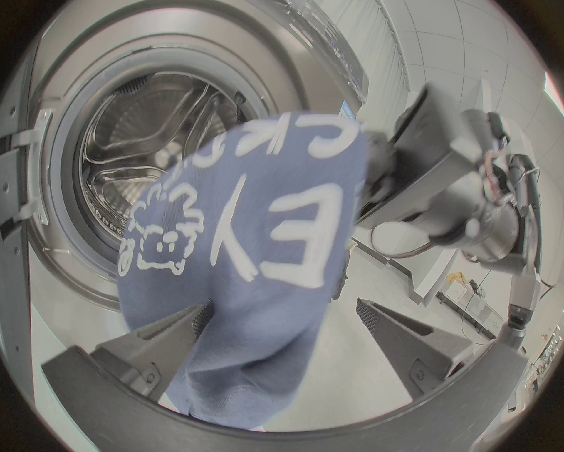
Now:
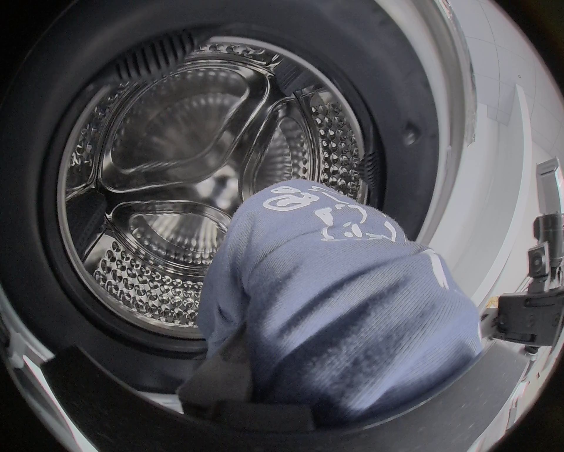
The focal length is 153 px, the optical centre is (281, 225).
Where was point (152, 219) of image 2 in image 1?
[120, 184]
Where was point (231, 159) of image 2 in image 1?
[179, 134]
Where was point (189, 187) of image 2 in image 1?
[148, 157]
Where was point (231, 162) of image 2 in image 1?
[178, 137]
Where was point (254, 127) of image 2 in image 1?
[198, 111]
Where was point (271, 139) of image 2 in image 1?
[209, 121]
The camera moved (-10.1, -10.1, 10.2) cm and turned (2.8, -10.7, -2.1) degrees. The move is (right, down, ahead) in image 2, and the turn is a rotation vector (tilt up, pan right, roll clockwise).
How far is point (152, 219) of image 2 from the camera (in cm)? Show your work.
Same point in image 1: (120, 184)
Lens distortion: too large to triangulate
Estimated depth ≈ 26.6 cm
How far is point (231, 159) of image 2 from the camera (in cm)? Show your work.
Same point in image 1: (179, 134)
Lens distortion: too large to triangulate
Estimated depth ≈ 27.2 cm
